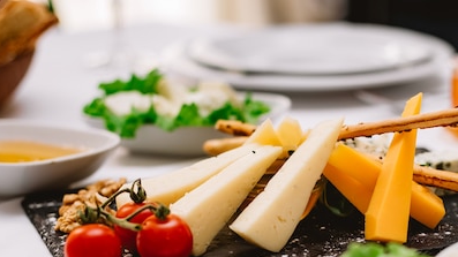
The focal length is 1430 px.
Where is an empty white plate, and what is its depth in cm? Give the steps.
Location: (313, 48)
Endpoints: (188, 53), (430, 48)
Size in the image = √((430 - 188)² + (53 - 48)²) = 242 px
True size ≈ 23.8 cm
Depth = focal length × true size / size in the image = 1430 × 23.8 / 242 = 140.6 cm
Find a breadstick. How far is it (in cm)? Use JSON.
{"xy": [385, 123], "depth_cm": 89.4}
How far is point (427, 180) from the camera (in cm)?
92.0
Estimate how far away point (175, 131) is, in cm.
106.5
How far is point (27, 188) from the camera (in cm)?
98.1
